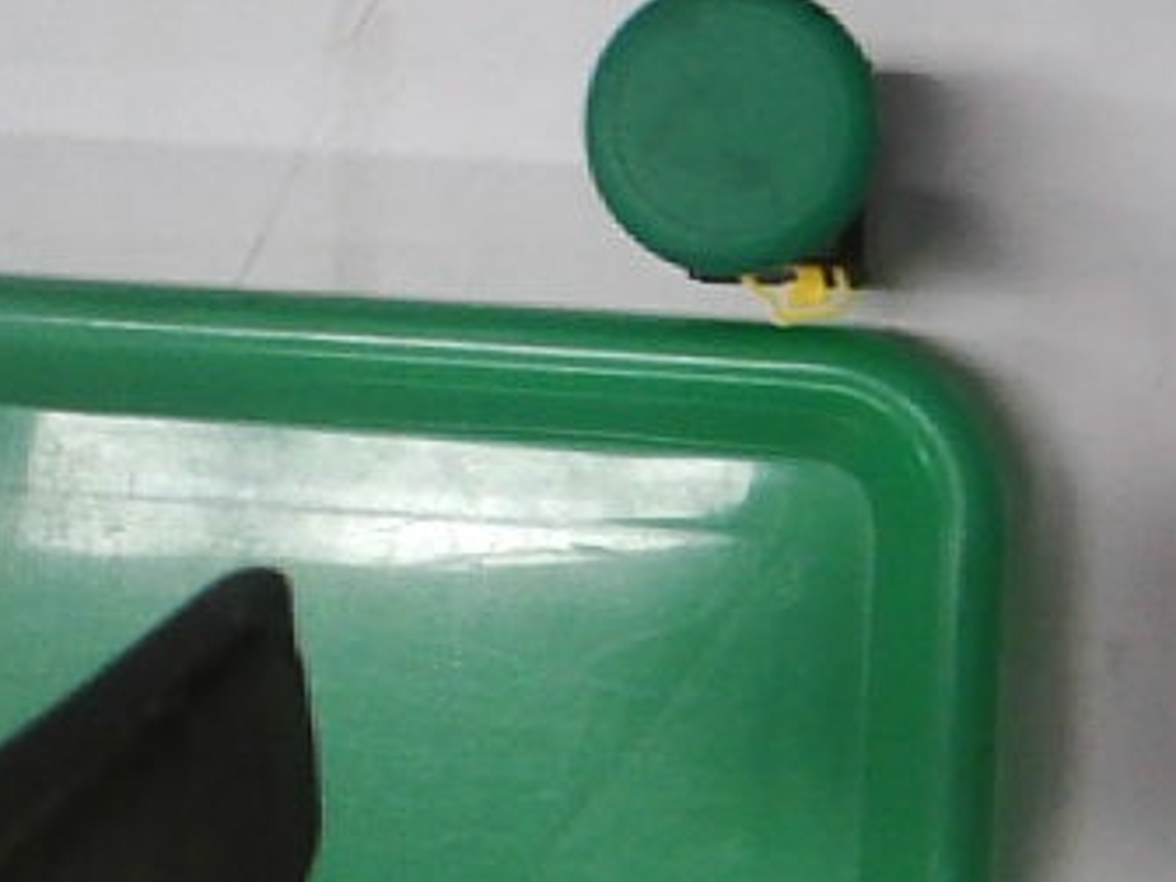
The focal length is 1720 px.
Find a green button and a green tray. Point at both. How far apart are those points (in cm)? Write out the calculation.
Green button: pixel (733, 106), depth ≈ 22.3 cm
Green tray: pixel (649, 582), depth ≈ 29.2 cm
Difference in the image plane ≈ 7.9 cm
Depth difference = 29.2 − 22.3 = 6.9 cm
Distance = √(difference in the image plane² + depth difference²) = √(7.9² + 6.9²) = 10.5 cm
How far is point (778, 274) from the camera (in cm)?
23.7
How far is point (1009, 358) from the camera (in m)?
0.29
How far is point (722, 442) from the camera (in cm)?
29.1
